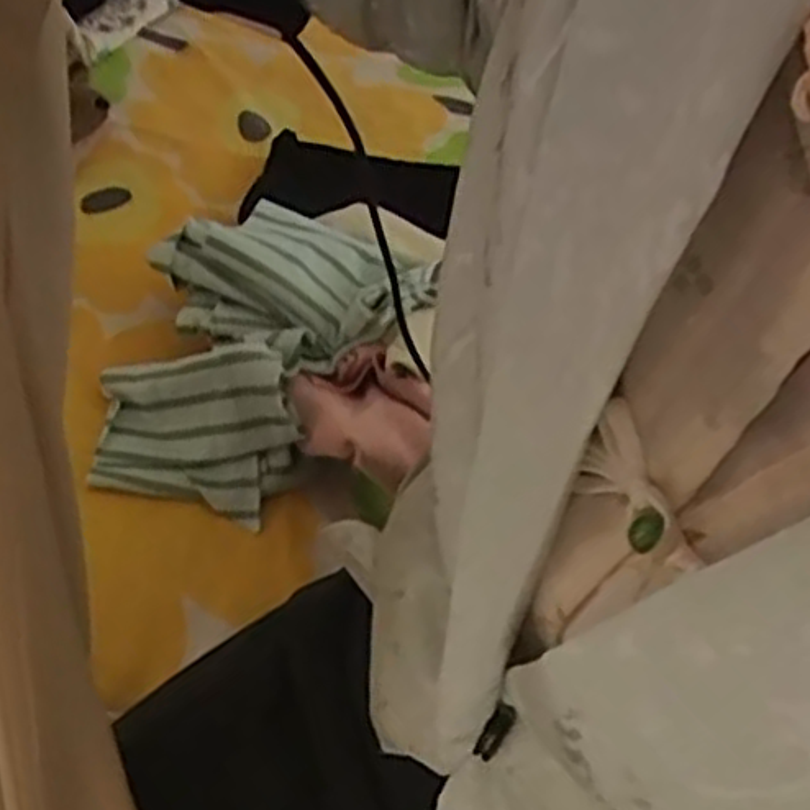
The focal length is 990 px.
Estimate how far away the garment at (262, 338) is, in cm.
74.4
